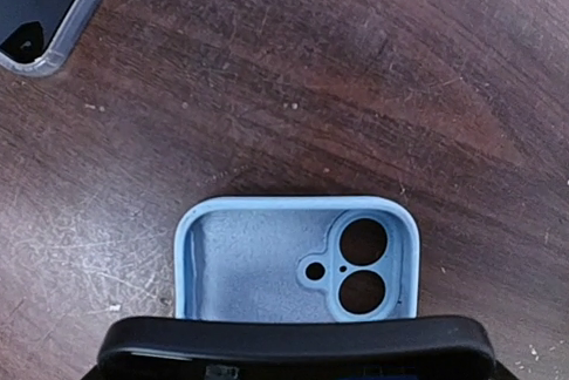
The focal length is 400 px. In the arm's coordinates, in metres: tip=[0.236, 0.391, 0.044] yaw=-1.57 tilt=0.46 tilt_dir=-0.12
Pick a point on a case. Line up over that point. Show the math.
Case: pixel (245, 253)
Where the gripper would land: (298, 353)
Gap right in the image ~ -0.015 m
Gap up in the image ~ 0.020 m
Image right, in the arm's axes = (cos(yaw), sin(yaw)) = (cos(-1.57), sin(-1.57)) = (0.001, -1.000)
Image up, in the arm's axes = (-sin(yaw), cos(yaw)) = (1.000, 0.001)
Move = gap right * image right + gap up * image up = -0.015 * (0.001, -1.000) + 0.020 * (1.000, 0.001) = (0.020, 0.015) m
Goal = tip + move = (0.236, 0.391) + (0.020, 0.015) = (0.256, 0.406) m
Length of the move = sqrt(0.020**2 + 0.015**2) = 0.025 m
Lined up before the move (within 0.02 m)? 0.025 >= 0.02, so no
